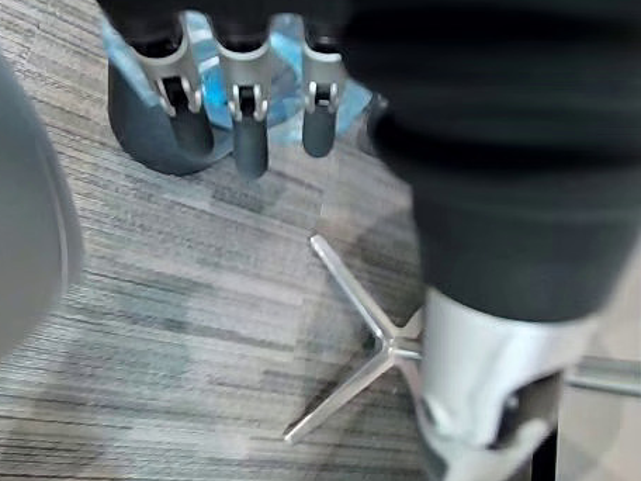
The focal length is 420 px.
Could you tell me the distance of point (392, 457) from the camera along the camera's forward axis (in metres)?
0.738

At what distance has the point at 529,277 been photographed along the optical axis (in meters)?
0.046

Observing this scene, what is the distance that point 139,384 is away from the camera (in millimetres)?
539

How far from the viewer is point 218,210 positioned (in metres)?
0.623

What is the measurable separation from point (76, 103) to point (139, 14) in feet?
1.834

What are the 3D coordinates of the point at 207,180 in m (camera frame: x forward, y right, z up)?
(0.619, -0.169, 0.089)

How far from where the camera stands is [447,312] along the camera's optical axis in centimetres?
5.4

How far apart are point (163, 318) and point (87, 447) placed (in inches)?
6.87

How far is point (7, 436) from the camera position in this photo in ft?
1.502

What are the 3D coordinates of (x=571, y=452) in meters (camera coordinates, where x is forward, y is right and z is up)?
(0.874, 0.496, -0.420)

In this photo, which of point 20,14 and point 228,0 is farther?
point 20,14

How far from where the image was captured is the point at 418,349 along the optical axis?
66.3 cm

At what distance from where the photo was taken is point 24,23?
0.508m

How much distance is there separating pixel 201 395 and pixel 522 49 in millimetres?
616

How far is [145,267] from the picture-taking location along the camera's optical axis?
1.823ft

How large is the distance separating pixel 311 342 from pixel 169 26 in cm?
61.2

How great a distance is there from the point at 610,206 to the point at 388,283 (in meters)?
0.745

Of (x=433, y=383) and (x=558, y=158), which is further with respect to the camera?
(x=433, y=383)

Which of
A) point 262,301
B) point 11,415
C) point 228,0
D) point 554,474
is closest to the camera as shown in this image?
point 228,0

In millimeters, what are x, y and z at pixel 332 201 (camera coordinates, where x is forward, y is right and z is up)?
(735, 20, 67)

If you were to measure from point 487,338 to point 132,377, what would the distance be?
0.574 m

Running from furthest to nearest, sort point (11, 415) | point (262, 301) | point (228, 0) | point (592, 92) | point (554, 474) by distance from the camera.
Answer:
point (554, 474), point (262, 301), point (11, 415), point (228, 0), point (592, 92)

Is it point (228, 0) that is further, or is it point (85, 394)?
point (85, 394)
